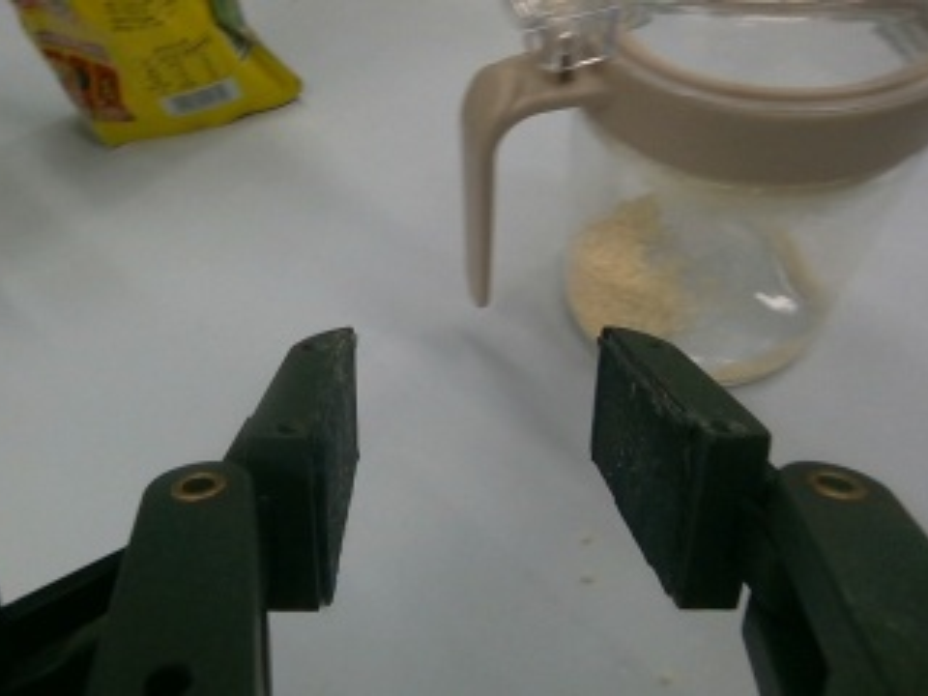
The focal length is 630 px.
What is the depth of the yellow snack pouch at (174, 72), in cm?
28.1
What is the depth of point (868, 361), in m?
0.181
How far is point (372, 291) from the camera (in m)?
0.224
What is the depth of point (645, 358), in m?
0.092
